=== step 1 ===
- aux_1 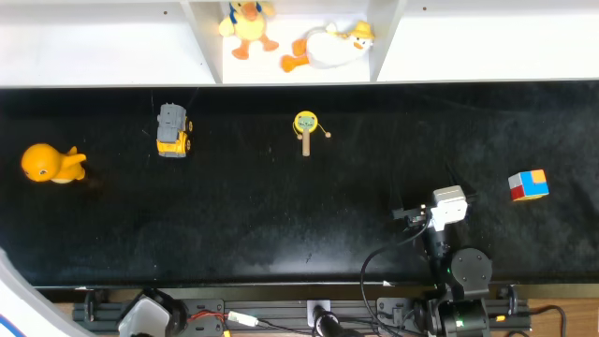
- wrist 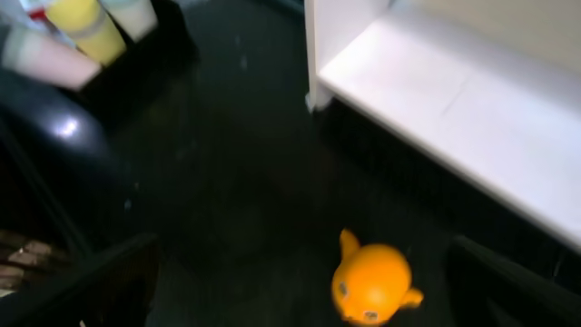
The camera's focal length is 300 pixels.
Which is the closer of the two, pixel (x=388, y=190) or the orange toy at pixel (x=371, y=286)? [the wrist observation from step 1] orange toy at pixel (x=371, y=286)
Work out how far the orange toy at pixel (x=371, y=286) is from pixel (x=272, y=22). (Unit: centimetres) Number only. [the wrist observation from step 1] 55.4
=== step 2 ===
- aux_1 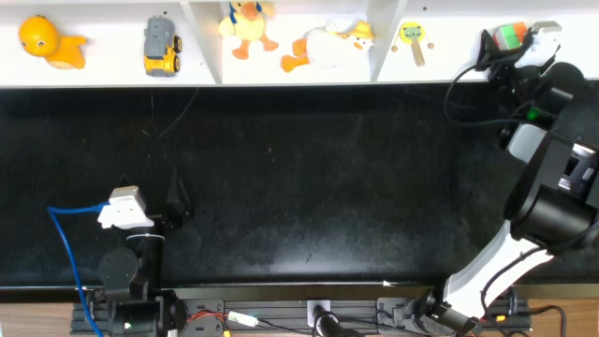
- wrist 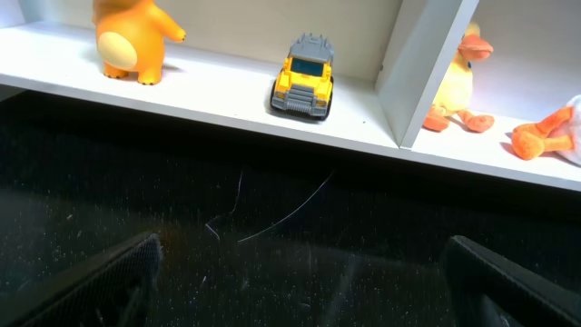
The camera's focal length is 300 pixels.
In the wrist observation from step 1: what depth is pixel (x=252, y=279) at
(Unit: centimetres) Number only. 37.7
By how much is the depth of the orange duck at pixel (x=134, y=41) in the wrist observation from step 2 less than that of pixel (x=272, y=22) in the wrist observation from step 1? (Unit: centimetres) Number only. 33.3
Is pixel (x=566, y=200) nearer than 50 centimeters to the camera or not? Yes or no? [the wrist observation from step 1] yes
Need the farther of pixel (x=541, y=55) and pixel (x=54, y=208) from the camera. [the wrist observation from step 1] pixel (x=54, y=208)
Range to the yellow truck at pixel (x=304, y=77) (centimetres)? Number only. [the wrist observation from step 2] 28.5
